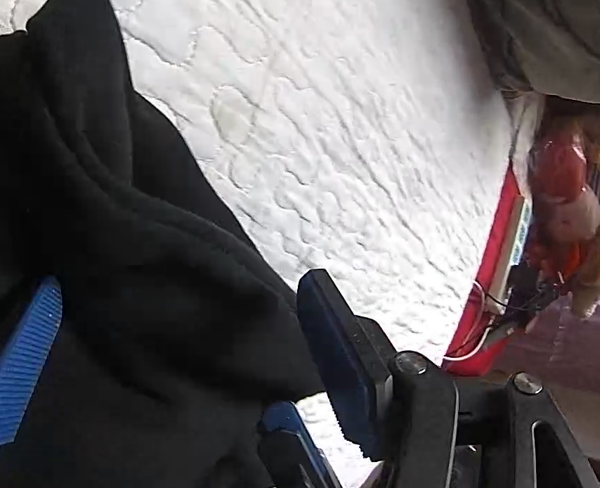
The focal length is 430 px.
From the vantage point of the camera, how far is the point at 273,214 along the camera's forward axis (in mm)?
197

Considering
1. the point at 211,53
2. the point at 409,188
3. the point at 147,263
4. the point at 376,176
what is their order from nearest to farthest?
the point at 147,263
the point at 211,53
the point at 376,176
the point at 409,188

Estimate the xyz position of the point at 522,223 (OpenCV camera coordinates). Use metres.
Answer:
(0.455, -0.018, 0.795)

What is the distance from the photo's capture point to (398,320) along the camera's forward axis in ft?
1.229

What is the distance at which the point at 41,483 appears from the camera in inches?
4.97

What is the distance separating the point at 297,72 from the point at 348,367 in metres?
0.136

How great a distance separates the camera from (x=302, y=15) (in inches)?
6.89

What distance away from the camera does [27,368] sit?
0.275 ft

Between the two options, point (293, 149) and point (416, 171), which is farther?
point (416, 171)

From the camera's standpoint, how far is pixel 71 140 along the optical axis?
0.087m

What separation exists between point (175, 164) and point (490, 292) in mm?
769

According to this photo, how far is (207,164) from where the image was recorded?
153 mm

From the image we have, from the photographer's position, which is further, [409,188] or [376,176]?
[409,188]

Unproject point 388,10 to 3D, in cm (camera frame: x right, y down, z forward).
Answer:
(6.3, -13.9, 23.9)

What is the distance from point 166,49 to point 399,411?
0.405 ft

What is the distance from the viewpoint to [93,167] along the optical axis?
0.093 m

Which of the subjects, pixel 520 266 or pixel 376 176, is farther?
pixel 520 266

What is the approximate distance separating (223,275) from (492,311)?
30.73 inches

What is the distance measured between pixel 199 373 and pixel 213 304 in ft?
0.110

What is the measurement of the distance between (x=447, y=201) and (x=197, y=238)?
0.336 m

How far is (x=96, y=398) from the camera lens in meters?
0.136

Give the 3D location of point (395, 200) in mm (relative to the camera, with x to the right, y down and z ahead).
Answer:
(69, -29, 302)

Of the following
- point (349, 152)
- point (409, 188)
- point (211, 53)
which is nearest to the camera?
point (211, 53)
